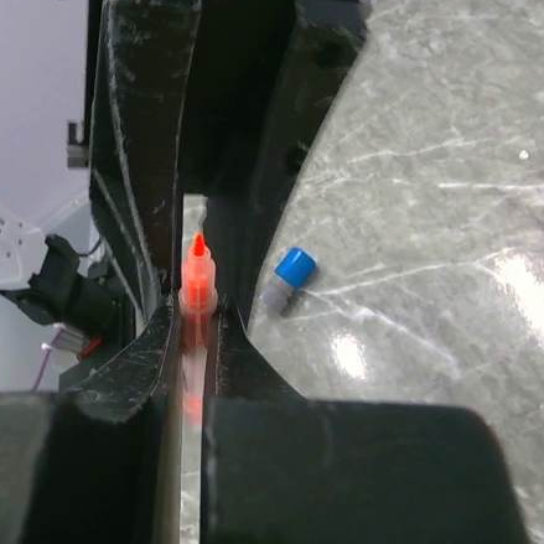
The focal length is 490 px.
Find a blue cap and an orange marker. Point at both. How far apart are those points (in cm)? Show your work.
Blue cap: pixel (298, 265), depth ≈ 44.6 cm
Orange marker: pixel (198, 270), depth ≈ 12.4 cm
Gap across the image ≈ 7.9 cm
Depth gap = 44.6 − 12.4 = 32.2 cm
Distance = √(gap across the image² + depth gap²) = √(7.9² + 32.2²) = 33.2 cm
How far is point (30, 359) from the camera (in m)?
0.70
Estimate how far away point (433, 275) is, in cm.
38.6
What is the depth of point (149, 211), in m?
0.14
